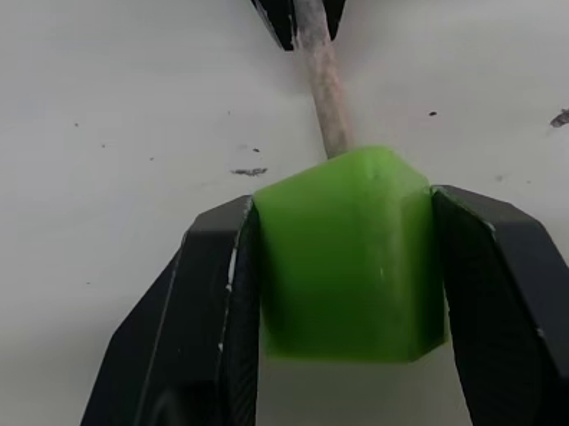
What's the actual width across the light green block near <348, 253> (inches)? It's about 1.1 inches across.
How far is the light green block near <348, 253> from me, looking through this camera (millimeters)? Approximately 80 millimeters.
